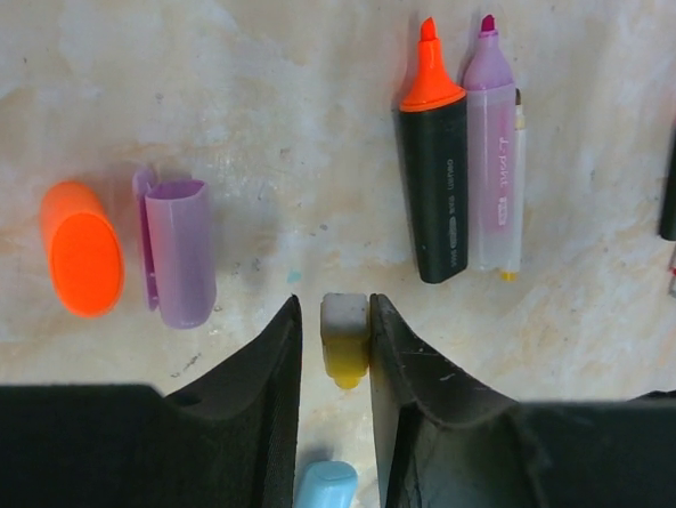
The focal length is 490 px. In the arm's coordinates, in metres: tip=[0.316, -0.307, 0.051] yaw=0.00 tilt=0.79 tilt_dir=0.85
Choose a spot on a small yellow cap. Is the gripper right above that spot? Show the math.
Small yellow cap: at (345, 354)
Where the gripper would land: (285, 272)
Error right in the image ≈ -0.010 m (as if seen from straight overhead; perspective puts the point's pixel right of the landing spot)
Error up in the image ≈ -0.004 m
Image right, in the arm's axes = (cos(yaw), sin(yaw)) = (cos(0.00), sin(0.00)) = (1.000, 0.000)
Image up, in the arm's axes = (-sin(yaw), cos(yaw)) = (0.000, 1.000)
Move = error right · image right + error up · image up = -0.010 · (1.000, 0.000) + (-0.004) · (0.000, 1.000) = (-0.010, -0.004) m
Goal = tip + move = (0.316, -0.307) + (-0.010, -0.004) = (0.306, -0.311) m
Length of the move = √((-0.010)² + (-0.004)²) = 0.011 m
Lined up (within 0.02 m)? 0.011 < 0.02, so yes
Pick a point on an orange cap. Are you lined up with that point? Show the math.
Orange cap: at (81, 248)
Where the gripper would land: (285, 272)
Error right in the image ≈ -0.066 m
Error up in the image ≈ 0.029 m
Image right, in the arm's axes = (cos(yaw), sin(yaw)) = (cos(0.00), sin(0.00)) = (1.000, 0.000)
Image up, in the arm's axes = (-sin(yaw), cos(yaw)) = (0.000, 1.000)
Move = error right · image right + error up · image up = -0.066 · (1.000, 0.000) + 0.029 · (0.000, 1.000) = (-0.066, 0.029) m
Goal = tip + move = (0.316, -0.307) + (-0.066, 0.029) = (0.250, -0.278) m
Length of the move = √((-0.066)² + 0.029²) = 0.072 m
Lined up (within 0.02 m)? 0.072 ≥ 0.02, so no
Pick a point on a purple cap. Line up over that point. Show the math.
Purple cap: at (180, 251)
Where the gripper would land: (285, 272)
Error right in the image ≈ -0.042 m
Error up in the image ≈ 0.021 m
Image right, in the arm's axes = (cos(yaw), sin(yaw)) = (cos(0.00), sin(0.00)) = (1.000, 0.000)
Image up, in the arm's axes = (-sin(yaw), cos(yaw)) = (0.000, 1.000)
Move = error right · image right + error up · image up = -0.042 · (1.000, 0.000) + 0.021 · (0.000, 1.000) = (-0.042, 0.021) m
Goal = tip + move = (0.316, -0.307) + (-0.042, 0.021) = (0.274, -0.286) m
Length of the move = √((-0.042)² + 0.021²) = 0.047 m
Lined up to begin with (within 0.02 m)? 0.047 ≥ 0.02, so no
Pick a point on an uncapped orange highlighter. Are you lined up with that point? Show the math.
Uncapped orange highlighter: at (434, 174)
Where the gripper would land: (285, 272)
Error right in the image ≈ 0.054 m
Error up in the image ≈ 0.033 m
Image right, in the arm's axes = (cos(yaw), sin(yaw)) = (cos(0.00), sin(0.00)) = (1.000, 0.000)
Image up, in the arm's axes = (-sin(yaw), cos(yaw)) = (0.000, 1.000)
Move = error right · image right + error up · image up = 0.054 · (1.000, 0.000) + 0.033 · (0.000, 1.000) = (0.054, 0.033) m
Goal = tip + move = (0.316, -0.307) + (0.054, 0.033) = (0.370, -0.274) m
Length of the move = √(0.054² + 0.033²) = 0.063 m
Lined up (within 0.02 m)? 0.063 ≥ 0.02, so no
